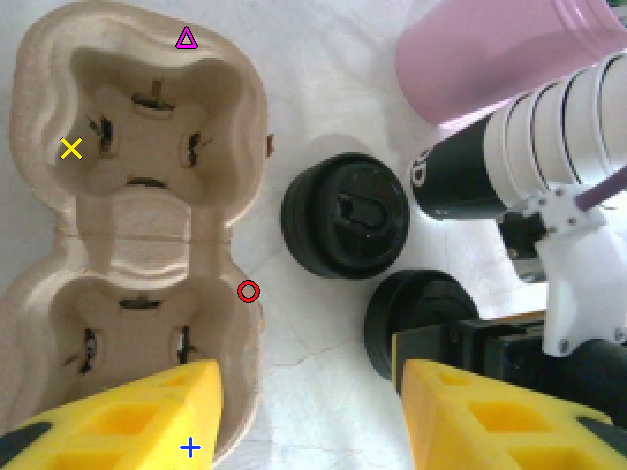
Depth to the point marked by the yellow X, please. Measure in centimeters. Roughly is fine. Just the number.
17
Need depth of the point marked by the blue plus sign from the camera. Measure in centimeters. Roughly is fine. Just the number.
7
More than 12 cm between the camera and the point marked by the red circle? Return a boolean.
True
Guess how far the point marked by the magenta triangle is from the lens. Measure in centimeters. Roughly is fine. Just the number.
19
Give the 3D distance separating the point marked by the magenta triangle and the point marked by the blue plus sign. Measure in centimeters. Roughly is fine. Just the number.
18
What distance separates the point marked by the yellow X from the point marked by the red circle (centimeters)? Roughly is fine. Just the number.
10
